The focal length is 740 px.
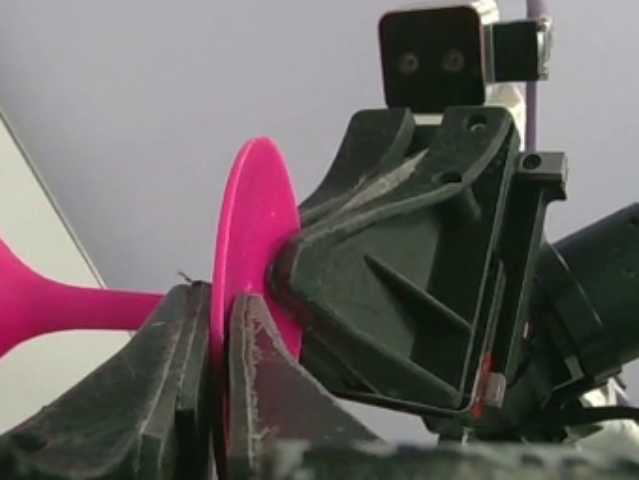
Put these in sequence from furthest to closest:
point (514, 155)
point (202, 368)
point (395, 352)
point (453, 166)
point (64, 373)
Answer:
point (64, 373) > point (514, 155) > point (453, 166) > point (395, 352) > point (202, 368)

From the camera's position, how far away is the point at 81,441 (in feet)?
0.240

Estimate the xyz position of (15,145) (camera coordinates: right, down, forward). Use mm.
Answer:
(-374, -115, 870)

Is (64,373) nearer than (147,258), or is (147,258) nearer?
(64,373)

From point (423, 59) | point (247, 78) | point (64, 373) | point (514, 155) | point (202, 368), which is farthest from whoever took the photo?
point (247, 78)

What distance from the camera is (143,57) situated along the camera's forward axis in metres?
0.902

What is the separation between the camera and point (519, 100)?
0.286 metres

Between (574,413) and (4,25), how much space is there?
2.887 ft

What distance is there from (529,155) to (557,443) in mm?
145

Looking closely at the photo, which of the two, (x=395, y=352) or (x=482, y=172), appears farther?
(x=482, y=172)

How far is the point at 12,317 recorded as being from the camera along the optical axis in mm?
155

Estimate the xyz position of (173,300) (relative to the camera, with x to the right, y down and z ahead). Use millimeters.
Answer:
(-26, 11, 131)

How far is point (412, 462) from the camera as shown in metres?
0.034

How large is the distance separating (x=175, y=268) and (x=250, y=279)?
31.23 inches

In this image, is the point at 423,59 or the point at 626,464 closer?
the point at 626,464

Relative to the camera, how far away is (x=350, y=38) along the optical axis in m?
0.858

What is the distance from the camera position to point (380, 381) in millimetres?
200

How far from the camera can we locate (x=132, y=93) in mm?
910

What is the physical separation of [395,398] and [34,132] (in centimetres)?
85.9

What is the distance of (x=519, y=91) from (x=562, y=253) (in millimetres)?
72

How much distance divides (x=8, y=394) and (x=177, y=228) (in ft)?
1.085

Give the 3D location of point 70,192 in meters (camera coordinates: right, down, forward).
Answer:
(-0.329, -0.062, 0.942)

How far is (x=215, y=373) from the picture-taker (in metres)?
0.114
